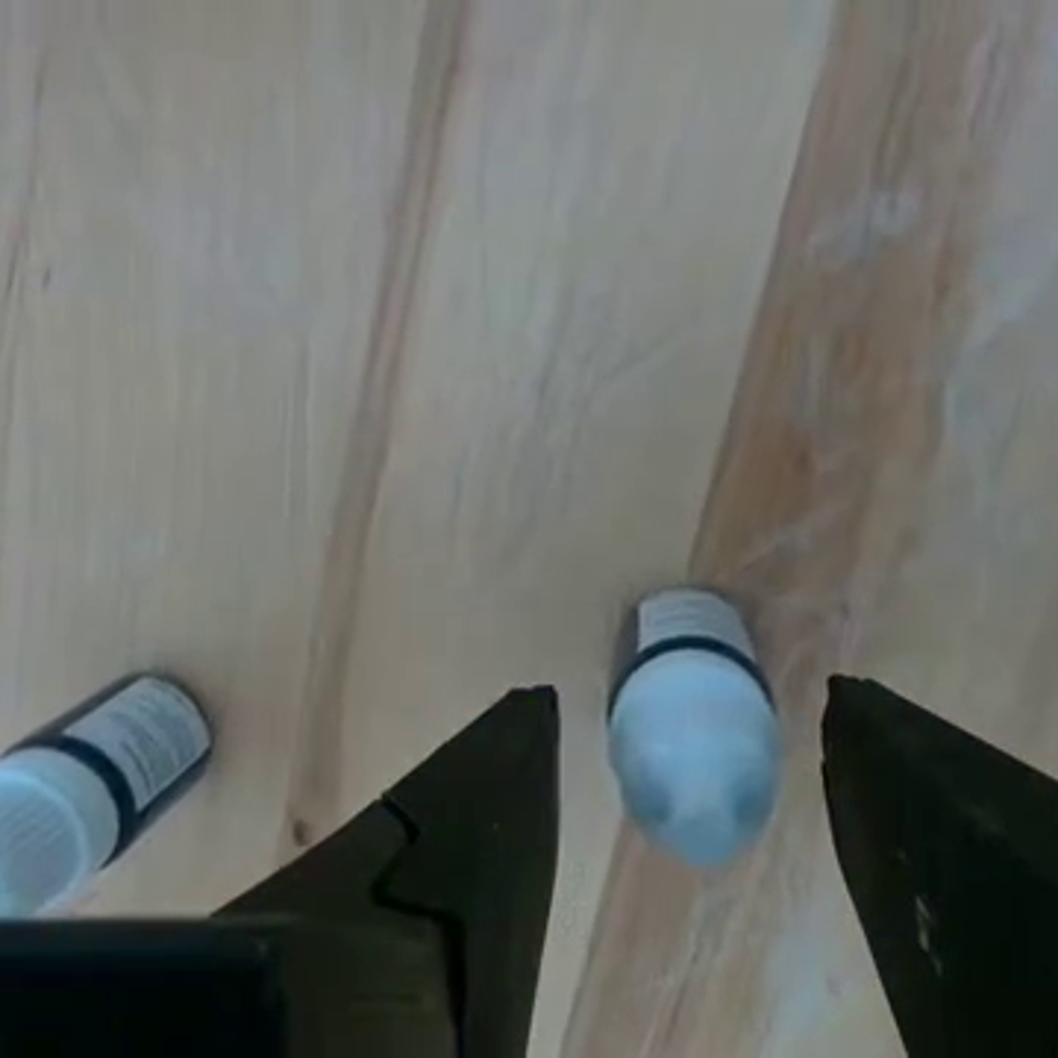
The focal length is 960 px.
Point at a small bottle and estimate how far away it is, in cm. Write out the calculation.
Position in the image: (48, 812)
Edges: (0, 759), (84, 879)
Size in pixels = sqrt((84 - 0)^2 + (879 - 759)^2) = 146 px
Actual size ≈ 1.7 cm
Distance from the camera = focal length * actual size / size in pixels = 960 * 1.7 / 146 = 11.2 cm
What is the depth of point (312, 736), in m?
0.130
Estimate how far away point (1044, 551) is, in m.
0.118
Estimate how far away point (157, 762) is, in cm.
11.9
